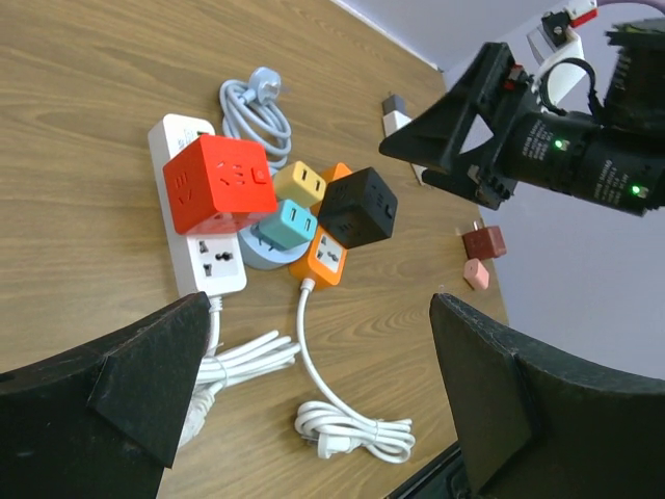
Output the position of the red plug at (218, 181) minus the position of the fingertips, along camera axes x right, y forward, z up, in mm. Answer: (-77, 139, 69)
